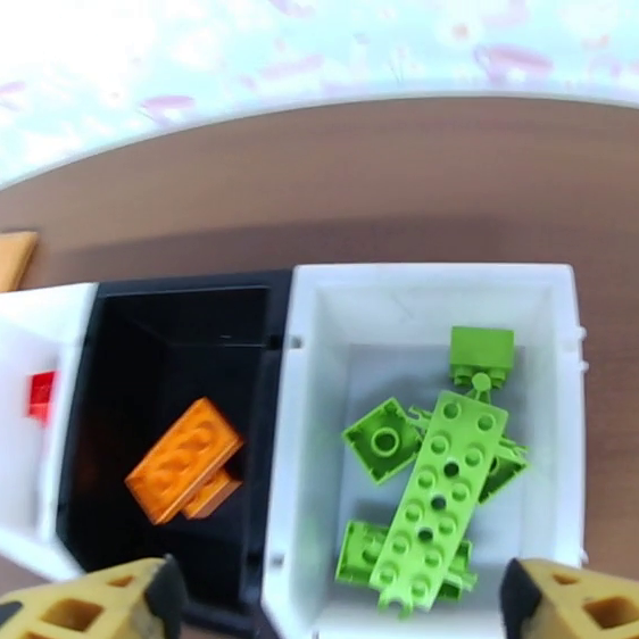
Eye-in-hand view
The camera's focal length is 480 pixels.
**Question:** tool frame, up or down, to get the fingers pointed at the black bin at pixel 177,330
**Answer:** down

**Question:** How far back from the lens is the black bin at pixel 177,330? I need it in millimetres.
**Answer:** ~269 mm

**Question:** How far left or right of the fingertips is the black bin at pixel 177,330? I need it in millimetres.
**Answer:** 106 mm to the left

